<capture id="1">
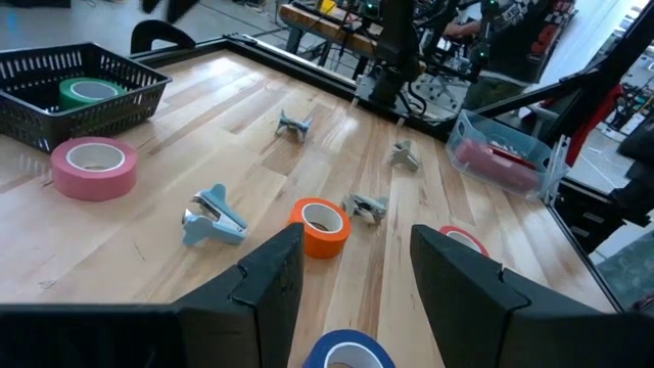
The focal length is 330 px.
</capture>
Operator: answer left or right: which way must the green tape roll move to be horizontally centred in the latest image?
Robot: right
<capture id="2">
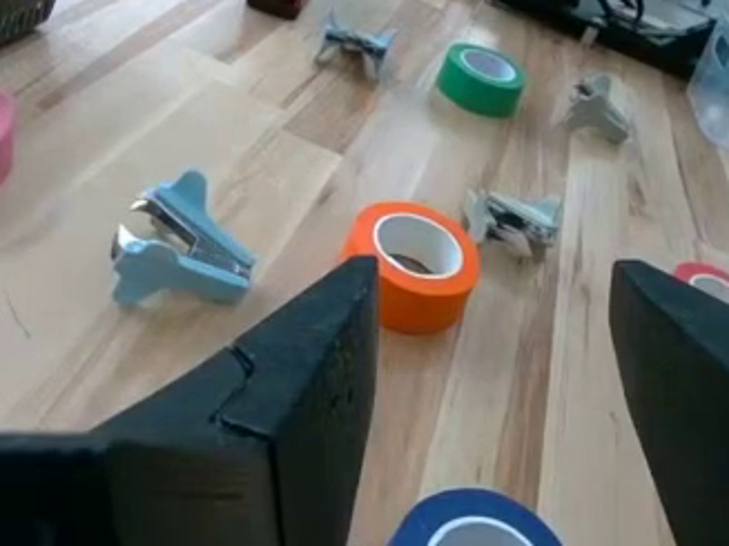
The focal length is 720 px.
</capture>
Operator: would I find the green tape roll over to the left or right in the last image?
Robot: right
